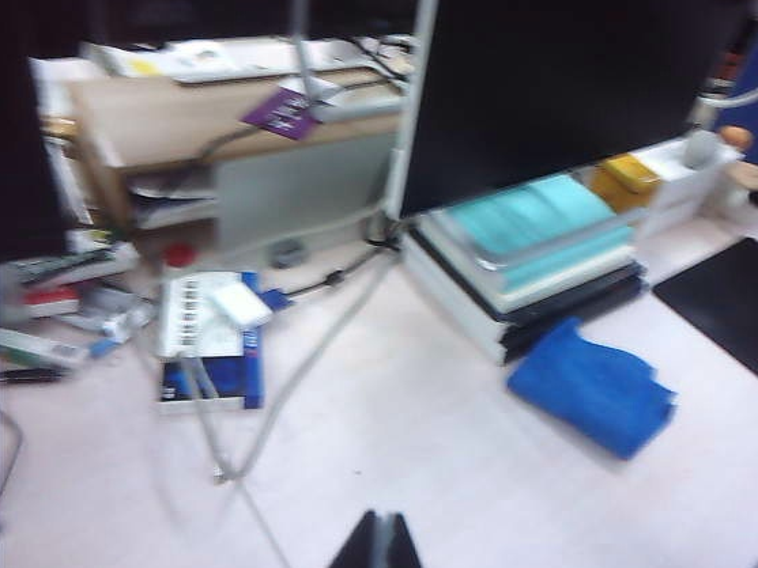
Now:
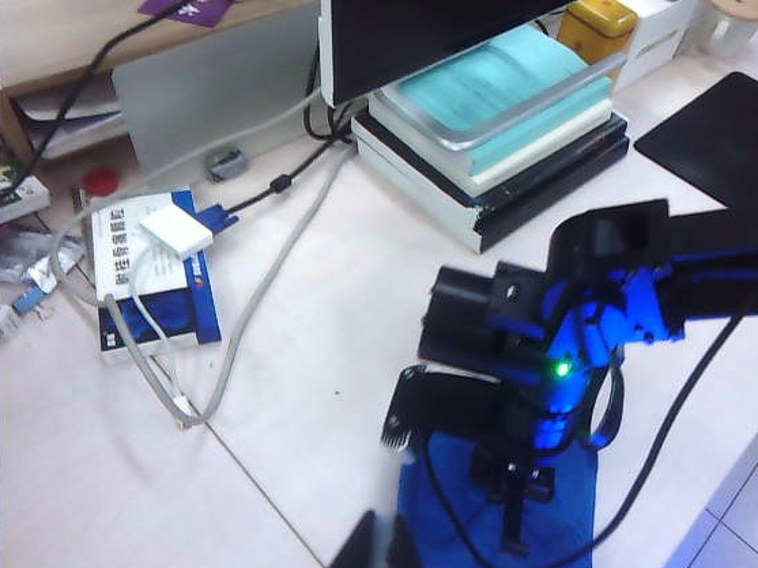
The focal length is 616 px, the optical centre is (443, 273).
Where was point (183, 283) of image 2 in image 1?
[239, 351]
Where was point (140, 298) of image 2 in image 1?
[202, 359]
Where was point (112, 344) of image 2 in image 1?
[169, 397]
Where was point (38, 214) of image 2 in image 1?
[123, 274]
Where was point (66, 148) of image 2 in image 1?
[161, 222]
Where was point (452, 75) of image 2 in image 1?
[494, 207]
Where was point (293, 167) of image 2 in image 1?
[346, 266]
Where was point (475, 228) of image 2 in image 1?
[502, 341]
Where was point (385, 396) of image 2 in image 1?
[401, 481]
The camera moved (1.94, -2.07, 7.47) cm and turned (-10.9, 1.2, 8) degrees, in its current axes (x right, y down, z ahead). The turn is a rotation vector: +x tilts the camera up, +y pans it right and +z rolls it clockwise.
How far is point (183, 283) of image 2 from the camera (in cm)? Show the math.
Match in image 1: (239, 351)
Lens distortion: small
With the camera's turn undone = (239, 351) rotated by (10.9, -1.2, -8) degrees = (231, 262)
Parallax in x = 231 - 183 = 48 px
Pixels from centre = 231 - 443 = -212 px
Depth = (focal length · move right - pixels from centre · move ahead) / parallax = (616 · 1.94 - (-212) · 7.47) / 48 = (1195.04 - (-1583.64)) / 48 = 2778.68 / 48 = 57.9 cm
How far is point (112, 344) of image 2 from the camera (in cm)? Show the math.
Match in image 1: (169, 397)
Lens distortion: small
With the camera's turn undone = (169, 397) rotated by (10.9, -1.2, -8) degrees = (172, 316)
Parallax in x = 172 - 112 = 60 px
Pixels from centre = 172 - 443 = -271 px
Depth = (focal length · move right - pixels from centre · move ahead) / parallax = (616 · 1.94 - (-271) · 7.47) / 60 = (1195.04 - (-2024.37)) / 60 = 3219.41 / 60 = 53.7 cm
